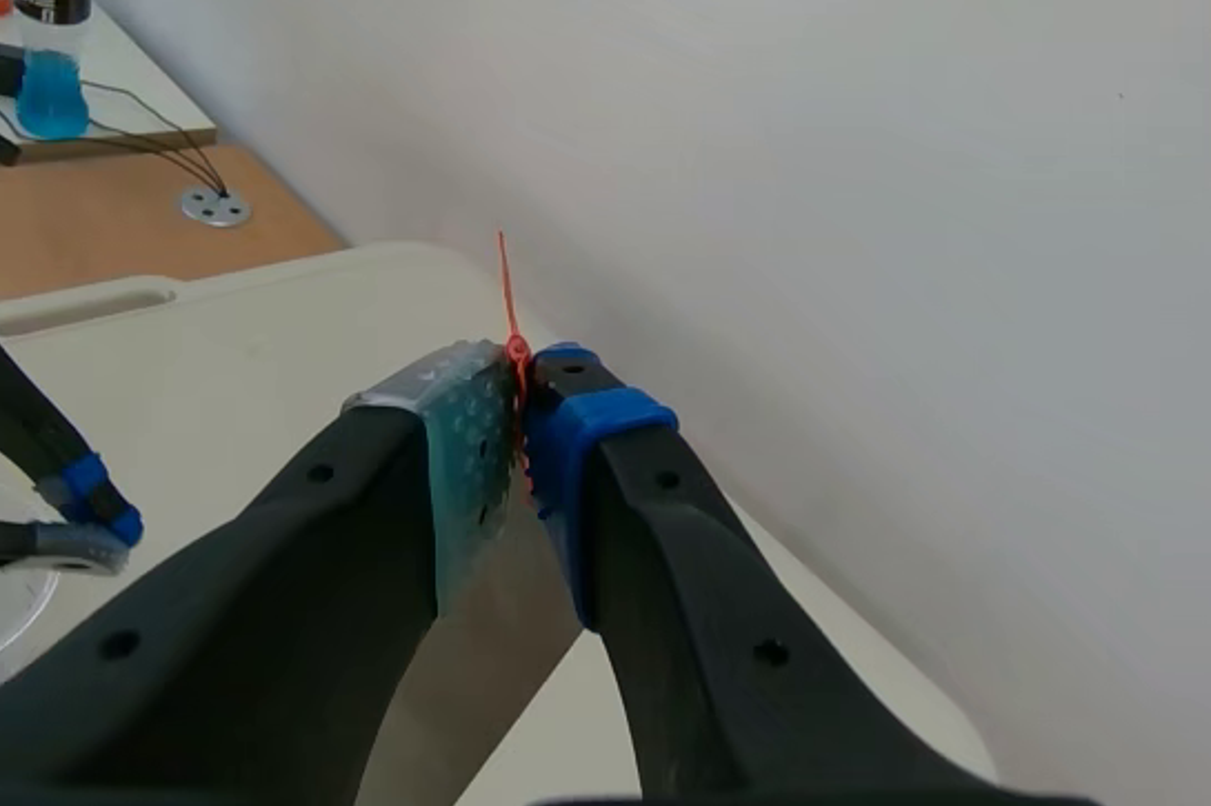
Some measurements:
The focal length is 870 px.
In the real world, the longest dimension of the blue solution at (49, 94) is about 9 centimetres.
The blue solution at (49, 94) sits 93 centimetres from the camera.
